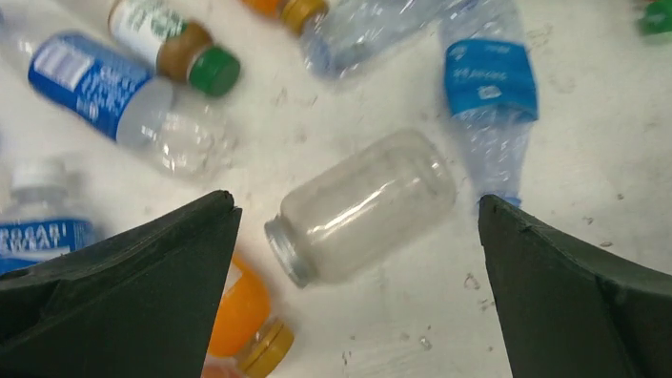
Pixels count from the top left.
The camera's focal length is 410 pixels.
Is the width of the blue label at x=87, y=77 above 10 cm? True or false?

False.

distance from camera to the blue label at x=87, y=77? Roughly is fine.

Roughly 29 cm.

